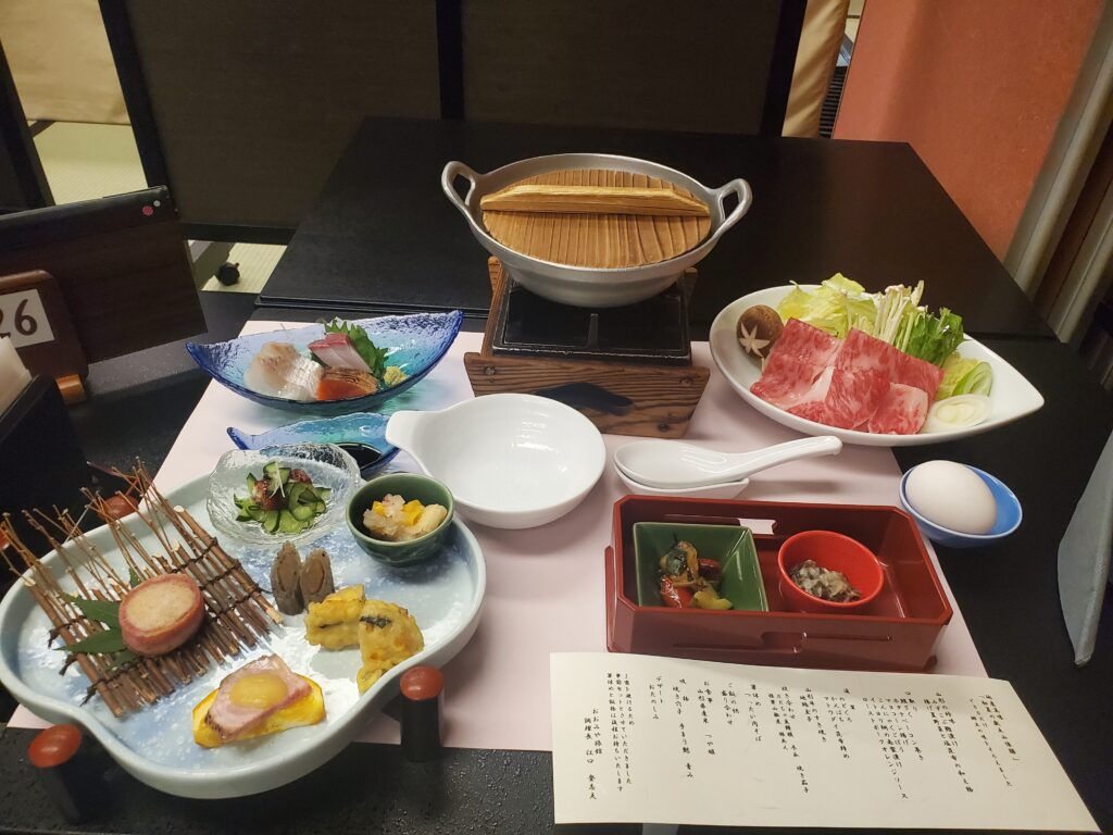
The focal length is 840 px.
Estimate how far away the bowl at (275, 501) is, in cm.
45.7
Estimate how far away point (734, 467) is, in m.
0.528
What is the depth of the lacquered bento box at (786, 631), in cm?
48.2
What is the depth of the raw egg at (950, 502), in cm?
52.4
